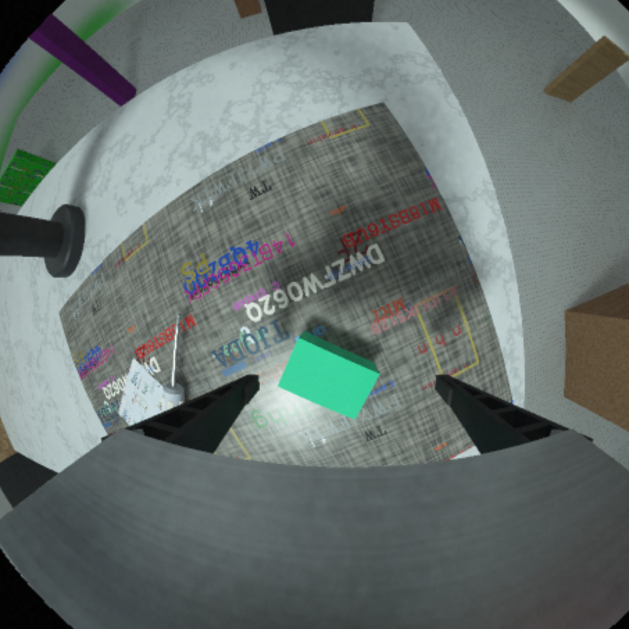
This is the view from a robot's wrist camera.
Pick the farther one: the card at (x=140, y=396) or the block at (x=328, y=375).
The card
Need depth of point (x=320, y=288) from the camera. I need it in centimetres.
19.0 cm
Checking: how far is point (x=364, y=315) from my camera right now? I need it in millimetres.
189 mm
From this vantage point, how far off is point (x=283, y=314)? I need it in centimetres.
19.4 cm
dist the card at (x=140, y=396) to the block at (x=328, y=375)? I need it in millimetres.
201 mm
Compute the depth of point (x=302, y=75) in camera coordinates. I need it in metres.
0.172 m
